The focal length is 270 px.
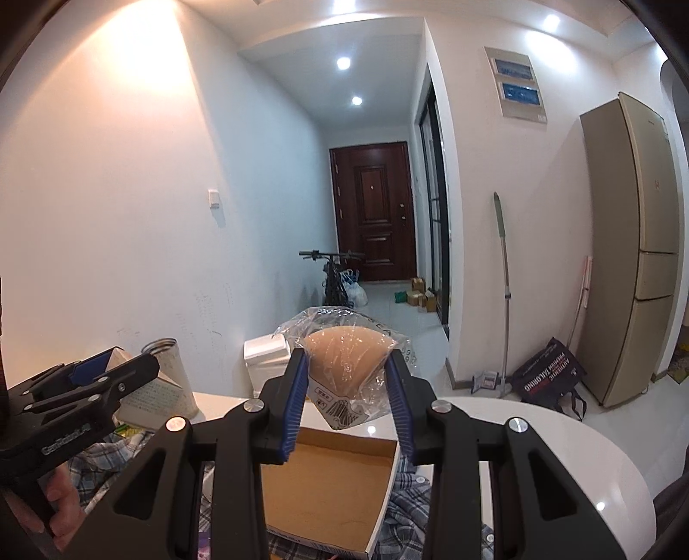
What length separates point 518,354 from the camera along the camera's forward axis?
1.356m

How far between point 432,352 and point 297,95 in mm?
2860

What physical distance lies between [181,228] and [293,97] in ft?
7.224

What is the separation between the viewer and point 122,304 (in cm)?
68.6

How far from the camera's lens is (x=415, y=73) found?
5.888ft

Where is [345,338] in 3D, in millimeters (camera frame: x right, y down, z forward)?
(1, 25, 129)

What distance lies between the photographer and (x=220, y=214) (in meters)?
1.291

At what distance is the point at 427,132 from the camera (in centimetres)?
236.0

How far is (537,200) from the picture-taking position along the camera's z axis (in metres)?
1.128

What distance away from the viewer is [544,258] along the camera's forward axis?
1196 millimetres

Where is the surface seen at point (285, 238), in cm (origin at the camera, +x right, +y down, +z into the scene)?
(-49.4, -41.8, 219.0)

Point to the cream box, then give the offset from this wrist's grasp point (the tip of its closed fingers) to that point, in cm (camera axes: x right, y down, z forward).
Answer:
(147,394), offset (-14.0, 3.9, 0.9)

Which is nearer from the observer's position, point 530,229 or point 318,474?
point 318,474

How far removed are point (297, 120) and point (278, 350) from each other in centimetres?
236.9

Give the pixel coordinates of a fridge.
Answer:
(637,241)

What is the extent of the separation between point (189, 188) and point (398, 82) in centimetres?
229.3

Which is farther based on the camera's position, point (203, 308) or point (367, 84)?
point (367, 84)

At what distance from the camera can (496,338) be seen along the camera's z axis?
136.7 cm

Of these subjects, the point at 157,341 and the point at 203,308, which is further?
the point at 203,308
